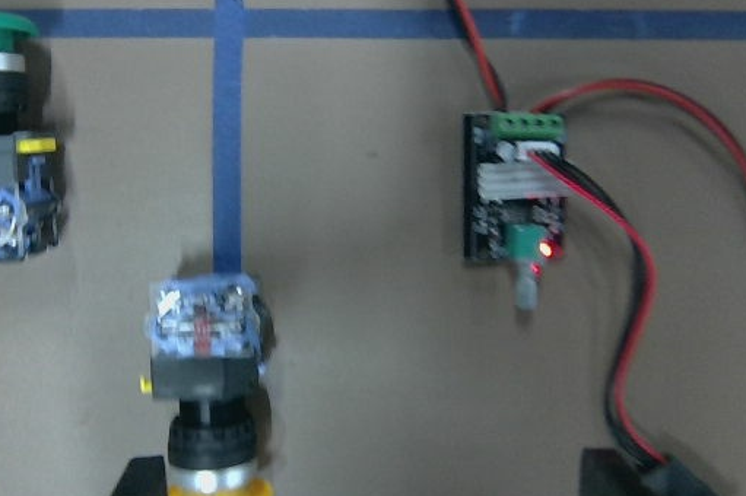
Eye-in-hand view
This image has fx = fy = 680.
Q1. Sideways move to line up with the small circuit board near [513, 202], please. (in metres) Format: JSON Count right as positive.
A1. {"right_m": 0.054}

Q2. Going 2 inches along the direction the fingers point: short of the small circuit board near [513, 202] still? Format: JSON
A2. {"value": true}

